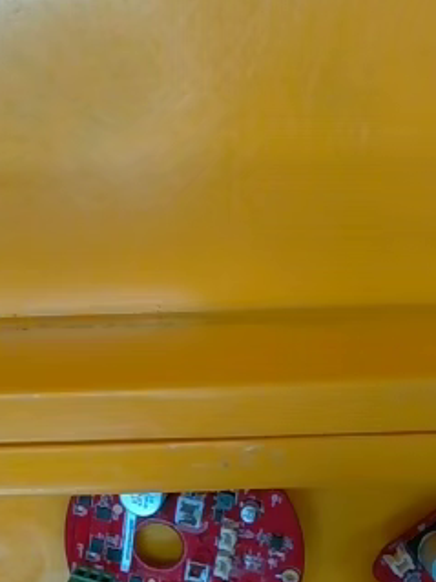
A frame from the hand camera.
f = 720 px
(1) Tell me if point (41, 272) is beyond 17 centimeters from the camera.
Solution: Yep
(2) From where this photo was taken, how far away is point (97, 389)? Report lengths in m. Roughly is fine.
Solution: 0.20 meters
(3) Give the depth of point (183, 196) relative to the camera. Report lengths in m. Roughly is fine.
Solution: 0.25 meters
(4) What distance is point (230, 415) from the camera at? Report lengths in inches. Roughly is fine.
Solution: 8 inches
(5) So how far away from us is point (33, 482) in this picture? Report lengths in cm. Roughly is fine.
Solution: 20 centimeters
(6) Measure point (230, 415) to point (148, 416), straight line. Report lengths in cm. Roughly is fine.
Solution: 2 centimeters
